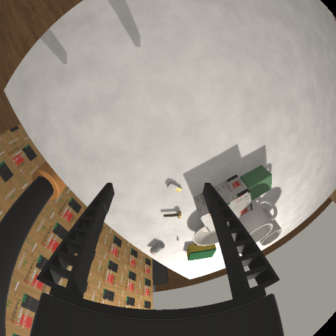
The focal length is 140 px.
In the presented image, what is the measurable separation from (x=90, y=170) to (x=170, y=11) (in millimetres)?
344

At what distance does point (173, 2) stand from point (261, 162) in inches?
14.95

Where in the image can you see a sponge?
(200, 251)

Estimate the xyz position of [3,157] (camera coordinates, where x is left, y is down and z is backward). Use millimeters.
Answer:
(577, -33, -270)

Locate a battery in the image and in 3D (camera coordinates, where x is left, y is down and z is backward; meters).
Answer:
(157, 248), at (0.028, 0.243, -0.394)

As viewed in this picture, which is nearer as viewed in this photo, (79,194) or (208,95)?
(208,95)

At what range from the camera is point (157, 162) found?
0.28 metres

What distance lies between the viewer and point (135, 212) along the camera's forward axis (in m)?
0.34

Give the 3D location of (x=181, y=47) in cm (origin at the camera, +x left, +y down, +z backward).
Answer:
(-2.7, -19.4, -17.7)

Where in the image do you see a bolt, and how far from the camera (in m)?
(174,214), 0.338 m

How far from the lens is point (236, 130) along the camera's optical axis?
25.7cm

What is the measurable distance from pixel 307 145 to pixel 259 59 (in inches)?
11.91

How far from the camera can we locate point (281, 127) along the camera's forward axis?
0.854 ft

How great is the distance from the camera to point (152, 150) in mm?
264

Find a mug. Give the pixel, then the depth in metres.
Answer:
(259, 220), 0.270 metres

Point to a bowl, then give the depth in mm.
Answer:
(205, 236), 400 mm

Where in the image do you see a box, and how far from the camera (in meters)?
(230, 195), 0.274 meters

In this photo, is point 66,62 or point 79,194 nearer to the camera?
point 66,62

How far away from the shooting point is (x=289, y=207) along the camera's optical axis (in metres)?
0.43

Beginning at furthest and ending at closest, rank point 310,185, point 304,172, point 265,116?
point 310,185, point 304,172, point 265,116

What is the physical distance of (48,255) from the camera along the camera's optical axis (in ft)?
1.01

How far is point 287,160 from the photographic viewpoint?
311 millimetres

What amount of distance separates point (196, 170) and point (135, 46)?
25.7cm
